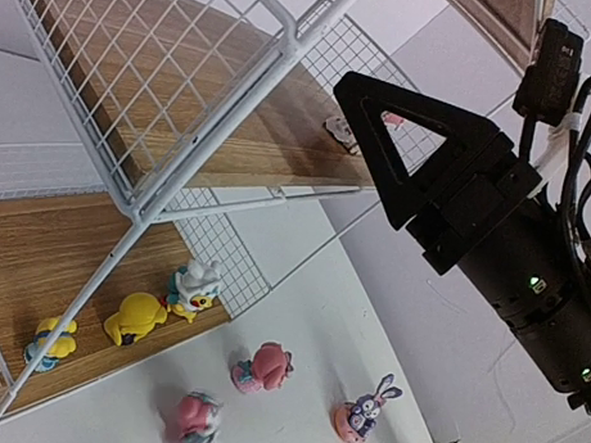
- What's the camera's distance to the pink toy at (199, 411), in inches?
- Approx. 14 inches
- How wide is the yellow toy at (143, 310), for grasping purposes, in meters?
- Approx. 0.03 meters
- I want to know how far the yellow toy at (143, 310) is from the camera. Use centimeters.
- Approx. 35 centimeters
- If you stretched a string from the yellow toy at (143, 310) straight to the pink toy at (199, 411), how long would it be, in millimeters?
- Approx. 99 millimeters
